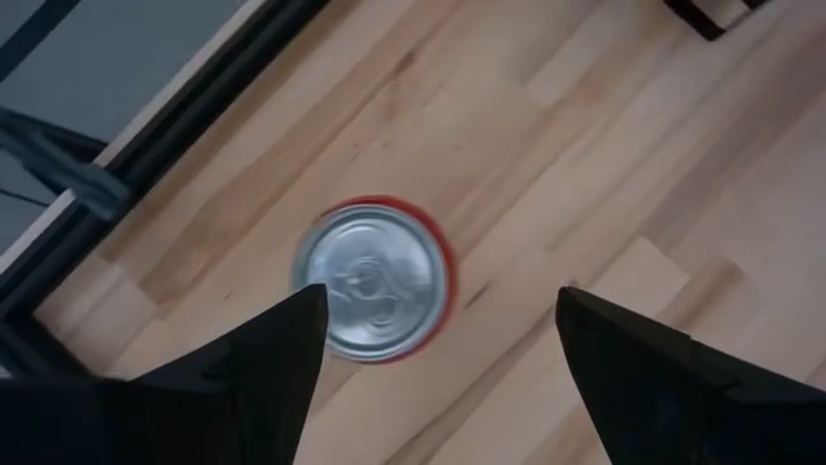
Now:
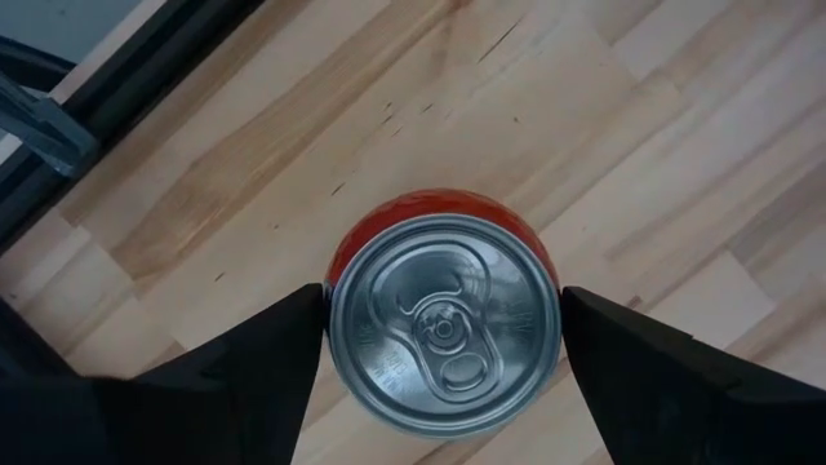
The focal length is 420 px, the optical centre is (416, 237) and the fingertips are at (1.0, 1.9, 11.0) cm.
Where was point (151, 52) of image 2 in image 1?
[172, 123]
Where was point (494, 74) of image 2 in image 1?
[436, 114]
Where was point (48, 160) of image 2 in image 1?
[93, 209]
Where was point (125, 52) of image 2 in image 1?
[152, 125]
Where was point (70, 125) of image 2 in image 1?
[111, 181]
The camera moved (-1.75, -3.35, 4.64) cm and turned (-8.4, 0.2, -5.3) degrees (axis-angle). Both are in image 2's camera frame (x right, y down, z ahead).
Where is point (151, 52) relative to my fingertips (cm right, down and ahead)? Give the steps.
In image 1: (172, 123)
Lens distortion: small
Without the rotation = (172, 123) rotated by (8.4, -0.2, 5.3) degrees = (171, 29)
Disparity in y = 29 − 52 = -23 px
Pixels from centre = 29 − 237 = -208 px
Depth = (focal length × move down − pixels from centre × move ahead) / disparity = (420 × (-3.35) − (-208) × 4.64) / (-23) = (-1407 − (-965.12)) / (-23) = -441.88 / (-23) = 19.2 cm
Right of the camera ≈ -12.2 cm
Down from the camera ≈ -8.6 cm
Offset = (right, down, depth) − fingertips = (-12.2, -8.6, 19.2) − (1.0, 1.9, 11.0) = (-13.2, -10.5, 8.2) cm
Would closing now pinch that exact spot? no
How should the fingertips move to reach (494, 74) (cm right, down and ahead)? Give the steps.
In image 1: (436, 114)
Lens distortion: small
Without the rotation = (436, 114) rotated by (8.4, -0.2, 5.3) degrees = (450, 46)
Disparity in x = 450 − 494 = -44 px
Pixels from centre = 450 − 416 = 34 px
Depth = (focal length × move right − pixels from centre × move ahead) / disparity = (420 × (-1.75) − 34 × 4.64) / (-44) = (-735 − 157.76) / (-44) = -892.76 / (-44) = 20.3 cm
Right of the camera = (x − centre x) × depth / focal length = (494 − 416) × 20.3 / 420 = 3.8 cm
Down from the camera = (y − centre y) × depth / focal length = (74 − 237) × 20.3 / 420 = -7.9 cm
Offset = (right, down, depth) − fingertips = (3.8, -7.9, 20.3) − (1.0, 1.9, 11.0) = (2.8, -9.8, 9.3) cm
Would closing now pinch that exact spot? no
